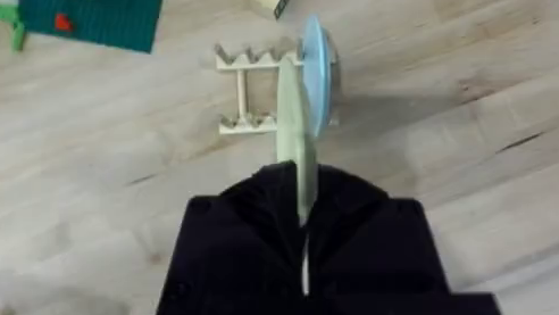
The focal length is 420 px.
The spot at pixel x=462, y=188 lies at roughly 430mm from the camera.
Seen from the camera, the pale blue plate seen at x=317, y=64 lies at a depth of 341mm.
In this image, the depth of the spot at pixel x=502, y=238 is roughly 425mm.
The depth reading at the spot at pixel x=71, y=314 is 462mm.
